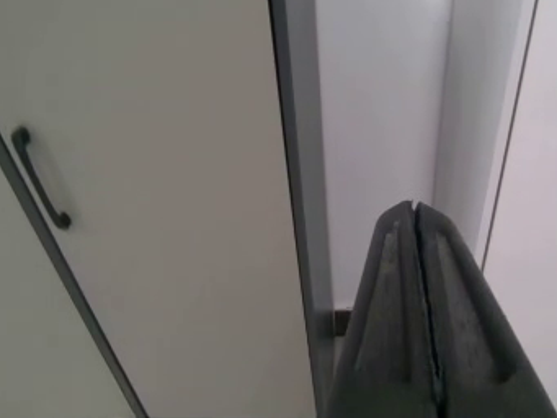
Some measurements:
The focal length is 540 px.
1. nearer the camera? the spot at (428, 18) or the spot at (64, 201)
That's the spot at (64, 201).
2. Estimate the distance that separates the spot at (330, 4) and the spot at (232, 182). Report lengths in centimetres.
22 cm or so.
3. How far off is the spot at (180, 56) from whoever took this picture (centimetres)?
About 34 cm from the camera.
4. Could you estimate how far the spot at (232, 182) is from the camera (centimetres)?
The spot at (232, 182) sits about 39 cm away.
5. how far away is the spot at (330, 4) from the camera in this shot
Report lengths in centimetres.
Approximately 50 cm.
6. Can you tell if the spot at (118, 386) is more than 31 cm away from the camera? True or false?
True.
